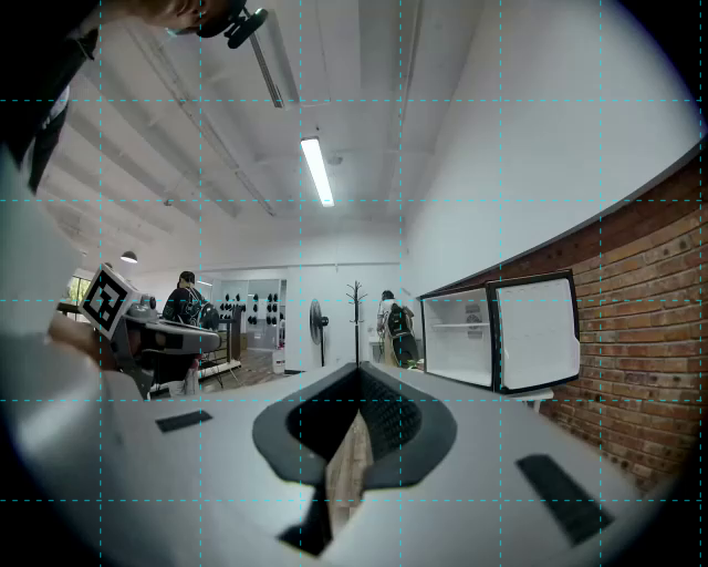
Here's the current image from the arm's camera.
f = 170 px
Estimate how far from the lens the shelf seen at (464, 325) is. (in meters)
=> 0.83
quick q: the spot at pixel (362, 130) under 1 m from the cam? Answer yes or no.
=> No
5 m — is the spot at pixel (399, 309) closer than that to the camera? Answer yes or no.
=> Yes
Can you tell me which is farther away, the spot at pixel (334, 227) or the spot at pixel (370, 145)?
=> spot at pixel (334, 227)
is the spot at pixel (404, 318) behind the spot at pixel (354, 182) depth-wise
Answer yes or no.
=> No
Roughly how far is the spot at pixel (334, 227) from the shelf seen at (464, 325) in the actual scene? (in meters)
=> 3.03
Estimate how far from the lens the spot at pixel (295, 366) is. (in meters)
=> 2.68
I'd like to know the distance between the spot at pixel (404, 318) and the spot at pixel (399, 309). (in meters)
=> 0.13
